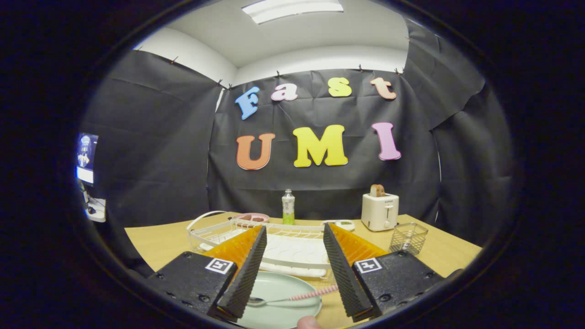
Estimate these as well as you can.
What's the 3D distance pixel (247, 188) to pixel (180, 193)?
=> 487 millimetres
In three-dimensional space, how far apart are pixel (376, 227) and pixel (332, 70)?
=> 1380 millimetres
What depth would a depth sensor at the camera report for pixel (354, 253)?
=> 83 millimetres
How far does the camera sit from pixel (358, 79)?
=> 938 millimetres
